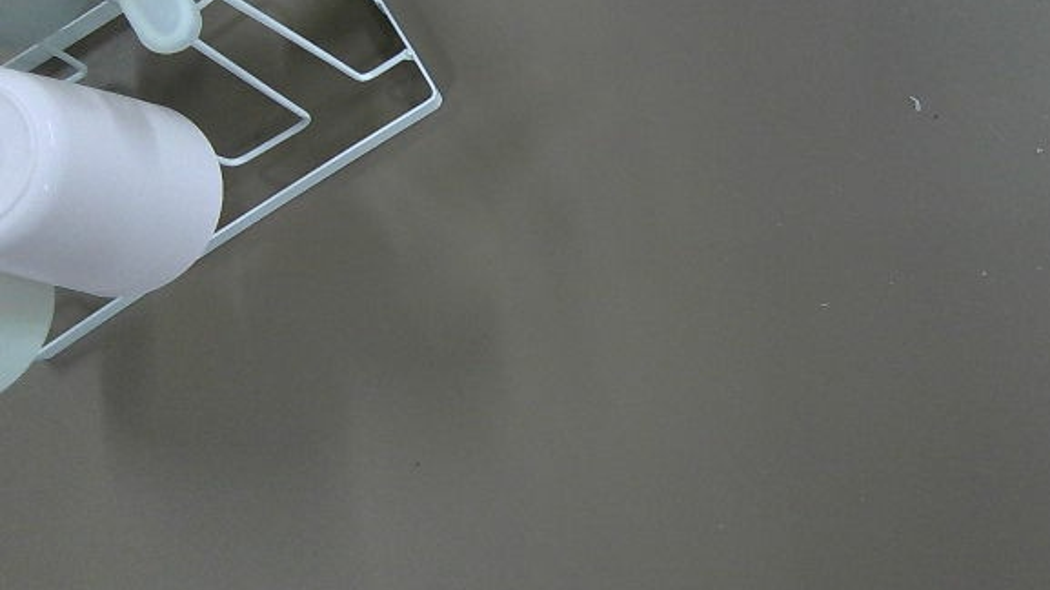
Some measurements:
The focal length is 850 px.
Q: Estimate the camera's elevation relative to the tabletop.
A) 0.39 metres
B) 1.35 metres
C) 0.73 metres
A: A
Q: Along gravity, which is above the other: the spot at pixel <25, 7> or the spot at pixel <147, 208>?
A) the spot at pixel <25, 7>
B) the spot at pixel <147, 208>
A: B
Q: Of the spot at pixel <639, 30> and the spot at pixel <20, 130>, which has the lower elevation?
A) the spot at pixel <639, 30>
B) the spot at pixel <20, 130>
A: A
